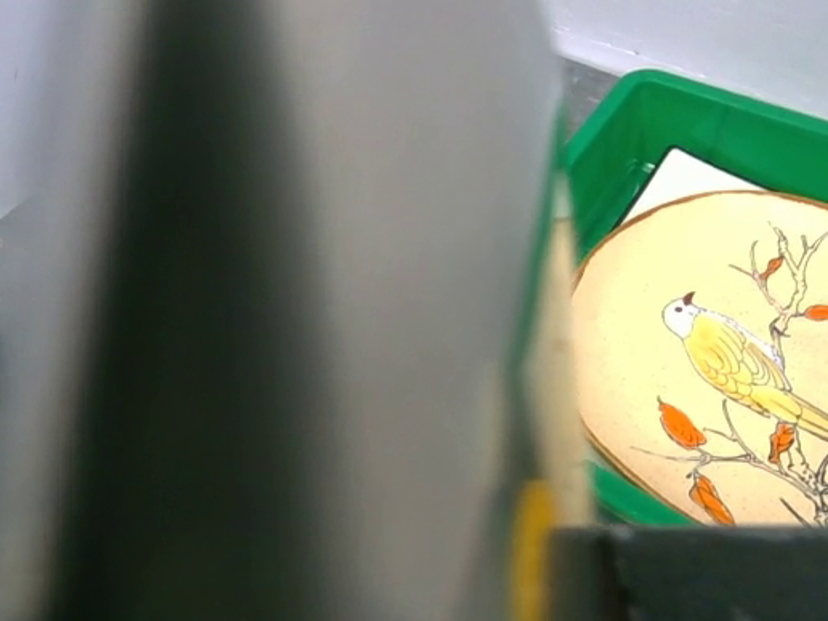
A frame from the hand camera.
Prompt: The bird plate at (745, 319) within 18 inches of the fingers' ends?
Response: yep

